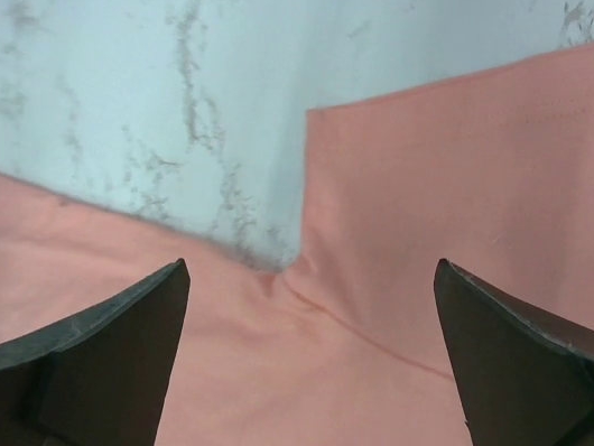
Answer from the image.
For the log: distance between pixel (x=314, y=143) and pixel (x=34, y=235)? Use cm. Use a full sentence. From pixel (x=314, y=143) to pixel (x=34, y=235) it is 21.2cm.
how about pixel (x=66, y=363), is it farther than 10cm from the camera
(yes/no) no
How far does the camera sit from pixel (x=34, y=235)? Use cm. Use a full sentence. From the viewpoint of this photo, pixel (x=34, y=235) is 30.9cm away.
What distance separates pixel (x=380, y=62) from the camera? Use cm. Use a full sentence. The range from the camera to pixel (x=380, y=62) is 22.1cm.
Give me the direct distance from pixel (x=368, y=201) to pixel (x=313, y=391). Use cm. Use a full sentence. The straight-line distance between pixel (x=368, y=201) and pixel (x=313, y=391) is 9.8cm.
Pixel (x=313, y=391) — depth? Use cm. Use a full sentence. Relative to the camera, pixel (x=313, y=391) sits at a depth of 21.8cm.
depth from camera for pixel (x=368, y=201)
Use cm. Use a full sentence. In this image, the depth of pixel (x=368, y=201) is roughly 21.6cm.
